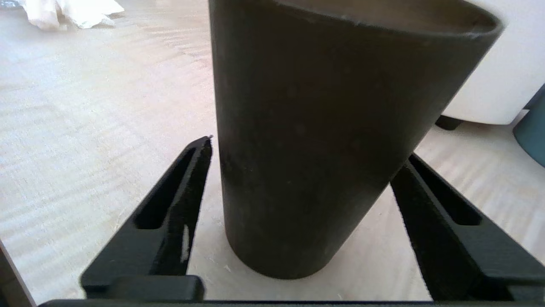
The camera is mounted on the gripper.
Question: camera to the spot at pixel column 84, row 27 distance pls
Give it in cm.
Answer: 34.0 cm

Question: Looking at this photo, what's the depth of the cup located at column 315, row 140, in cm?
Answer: 8.9 cm

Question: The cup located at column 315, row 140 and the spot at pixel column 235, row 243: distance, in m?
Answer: 0.084 m

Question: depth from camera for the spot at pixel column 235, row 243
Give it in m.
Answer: 0.147 m

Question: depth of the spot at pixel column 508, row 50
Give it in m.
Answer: 0.217 m

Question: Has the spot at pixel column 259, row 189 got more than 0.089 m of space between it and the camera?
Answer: Yes

